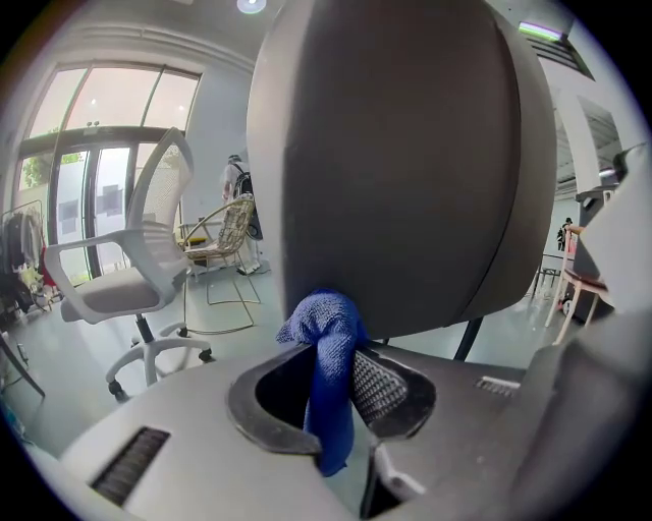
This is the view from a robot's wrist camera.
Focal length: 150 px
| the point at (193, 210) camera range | 2.40 metres |
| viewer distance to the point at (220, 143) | 2.45 metres |
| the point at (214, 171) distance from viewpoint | 2.54 metres |
